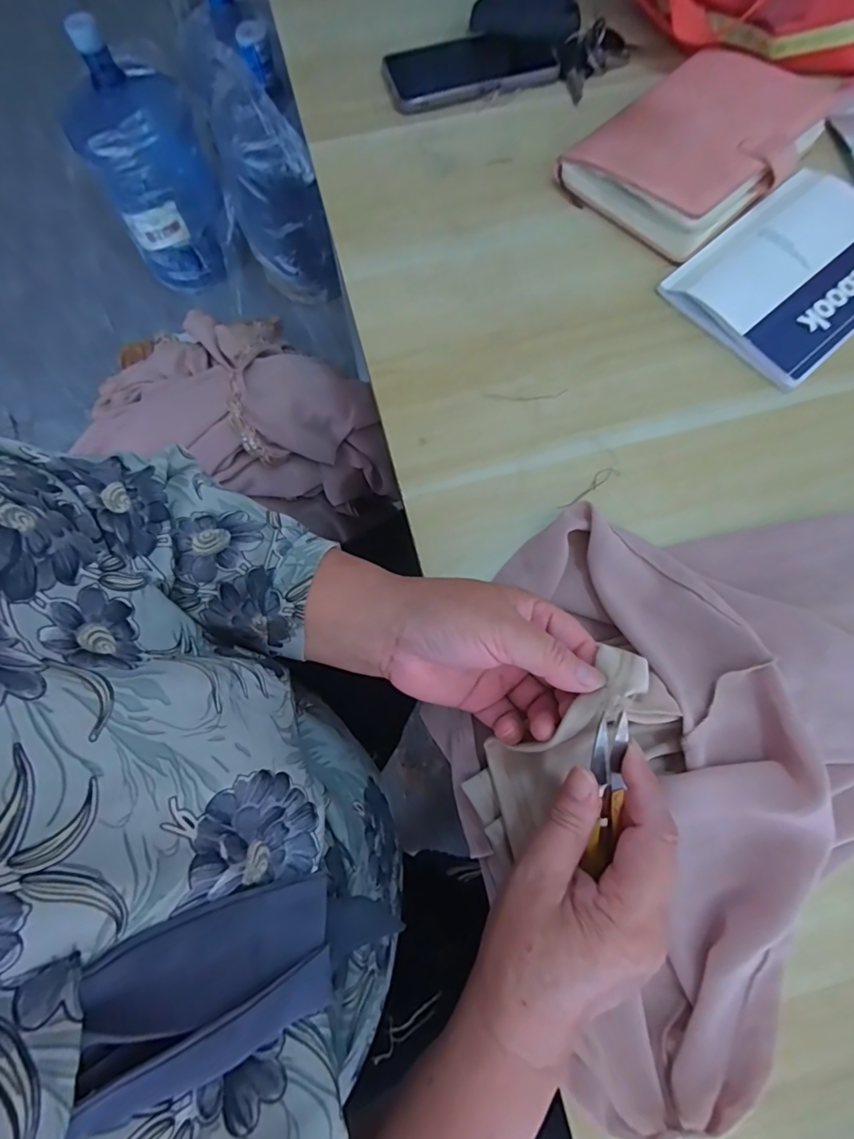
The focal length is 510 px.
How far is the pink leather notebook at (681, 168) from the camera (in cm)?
45.1
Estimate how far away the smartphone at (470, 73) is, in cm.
50.4
